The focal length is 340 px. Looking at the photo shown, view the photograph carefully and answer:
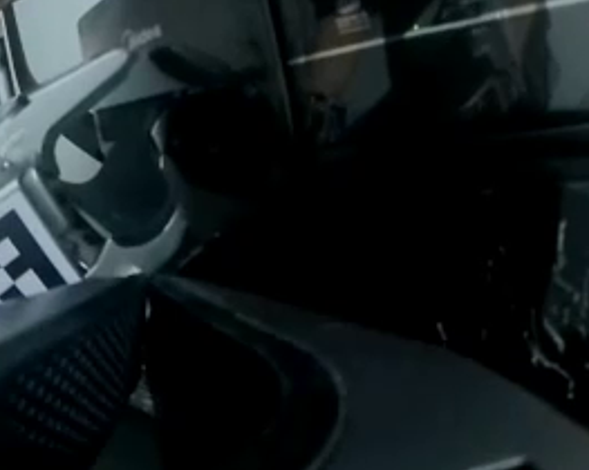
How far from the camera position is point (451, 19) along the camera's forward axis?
0.381ft

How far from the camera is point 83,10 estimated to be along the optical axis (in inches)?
14.91

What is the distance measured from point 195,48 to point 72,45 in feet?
1.403

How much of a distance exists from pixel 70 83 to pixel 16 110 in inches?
1.31

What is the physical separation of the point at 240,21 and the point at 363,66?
0.066 metres

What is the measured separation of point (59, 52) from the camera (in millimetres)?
405

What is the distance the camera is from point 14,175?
0.086 metres

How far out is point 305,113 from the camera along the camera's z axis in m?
0.160

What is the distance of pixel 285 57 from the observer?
0.150 m

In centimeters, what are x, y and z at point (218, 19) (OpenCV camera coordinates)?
(-3.3, -11.1, 15.1)

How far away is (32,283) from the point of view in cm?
9.6

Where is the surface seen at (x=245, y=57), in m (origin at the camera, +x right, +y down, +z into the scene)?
(-0.020, -0.088, 0.156)

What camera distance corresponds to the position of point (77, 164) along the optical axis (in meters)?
0.486

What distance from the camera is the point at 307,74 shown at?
0.493ft

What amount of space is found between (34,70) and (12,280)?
566 millimetres

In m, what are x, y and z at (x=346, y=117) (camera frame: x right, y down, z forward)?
(0.025, -0.051, 0.154)

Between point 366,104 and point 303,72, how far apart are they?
3.2 cm

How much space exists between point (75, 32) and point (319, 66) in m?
0.496
